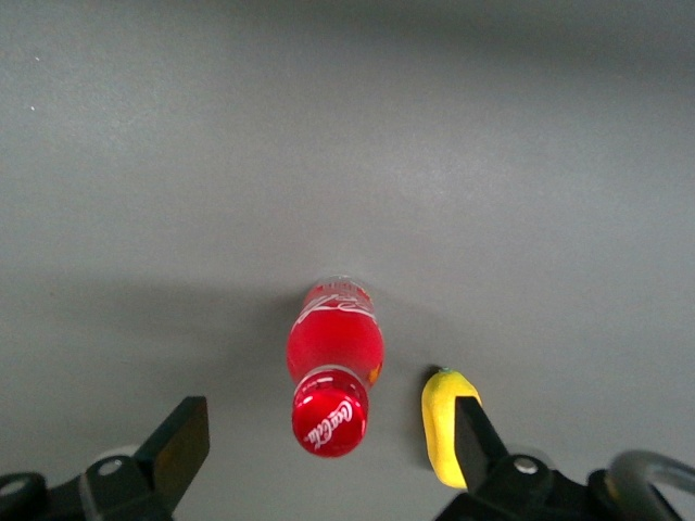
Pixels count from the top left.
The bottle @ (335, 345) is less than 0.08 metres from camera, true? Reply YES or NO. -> NO
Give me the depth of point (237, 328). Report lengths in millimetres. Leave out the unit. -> 329
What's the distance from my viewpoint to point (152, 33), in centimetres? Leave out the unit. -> 30.5
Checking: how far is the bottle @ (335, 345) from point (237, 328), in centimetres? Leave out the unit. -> 16.6
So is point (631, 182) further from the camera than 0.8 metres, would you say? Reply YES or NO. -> NO
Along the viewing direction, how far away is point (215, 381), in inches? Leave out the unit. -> 13.1
